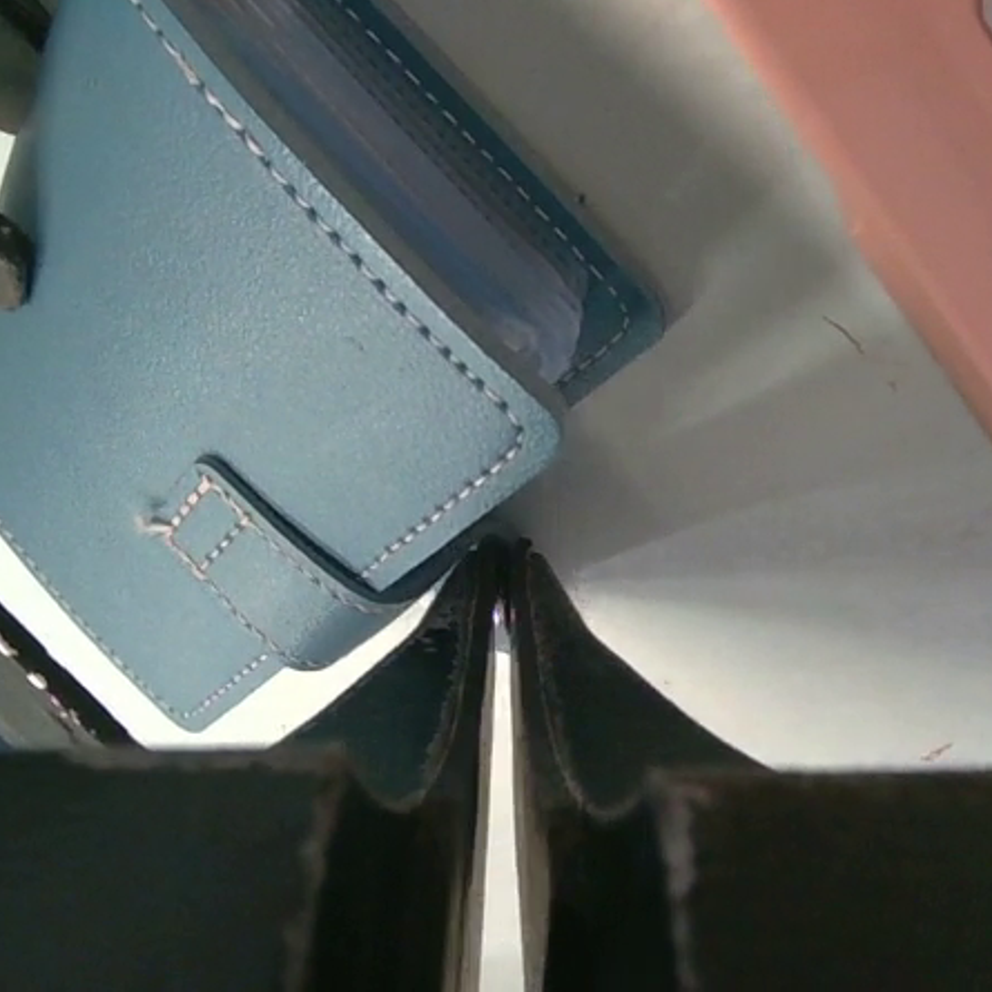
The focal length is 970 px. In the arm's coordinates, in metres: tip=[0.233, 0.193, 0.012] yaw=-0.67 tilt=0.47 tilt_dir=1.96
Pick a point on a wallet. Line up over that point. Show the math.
Wallet: pixel (284, 373)
Spot straight below the gripper: (510, 552)
Gap right in the image ≈ -0.014 m
Gap up in the image ≈ 0.047 m
Image right, in the arm's axes = (cos(yaw), sin(yaw)) = (cos(-0.67), sin(-0.67)) = (0.784, -0.621)
Image up, in the arm's axes = (-sin(yaw), cos(yaw)) = (0.621, 0.784)
Move = gap right × image right + gap up × image up = -0.014 × (0.784, -0.621) + 0.047 × (0.621, 0.784) = (0.018, 0.046) m
New position = tip + move = (0.233, 0.193) + (0.018, 0.046) = (0.251, 0.239) m
Distance to move = √(0.018² + 0.046²) = 0.049 m
Lined up to begin with (within 0.02 m)? 0.049 ≥ 0.02, so no
